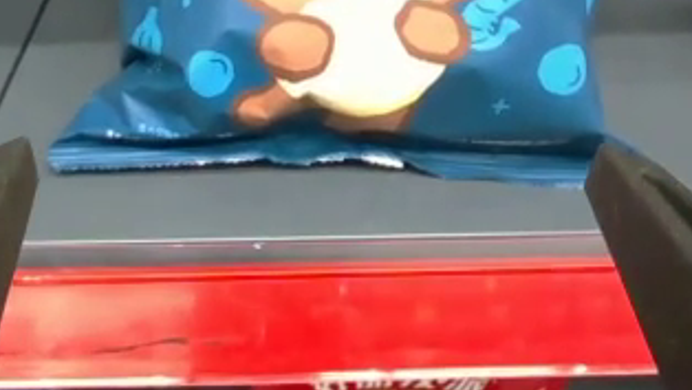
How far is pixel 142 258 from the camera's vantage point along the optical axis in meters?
0.22

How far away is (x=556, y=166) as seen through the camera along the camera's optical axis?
0.25 m

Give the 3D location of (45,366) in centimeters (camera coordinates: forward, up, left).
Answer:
(21.9, -5.4, 9.4)

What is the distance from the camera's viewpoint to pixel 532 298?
22.8 cm

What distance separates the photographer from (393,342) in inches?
9.00

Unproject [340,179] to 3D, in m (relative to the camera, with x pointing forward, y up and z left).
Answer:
(0.243, 0.005, 0.002)

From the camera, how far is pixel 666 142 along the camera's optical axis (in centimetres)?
27.2

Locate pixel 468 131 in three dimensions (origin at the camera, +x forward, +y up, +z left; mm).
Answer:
(234, 20, -38)

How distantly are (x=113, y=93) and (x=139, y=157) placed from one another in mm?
23

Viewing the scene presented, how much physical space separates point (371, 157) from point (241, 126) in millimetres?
45

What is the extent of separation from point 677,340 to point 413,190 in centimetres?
14.2

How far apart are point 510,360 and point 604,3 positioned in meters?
0.20

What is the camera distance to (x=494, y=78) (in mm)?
222

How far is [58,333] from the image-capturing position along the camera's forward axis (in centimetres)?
21.6

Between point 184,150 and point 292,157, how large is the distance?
36mm

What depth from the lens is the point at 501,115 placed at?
230 mm

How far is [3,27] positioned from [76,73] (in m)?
0.06

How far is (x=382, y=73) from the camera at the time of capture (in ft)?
0.71
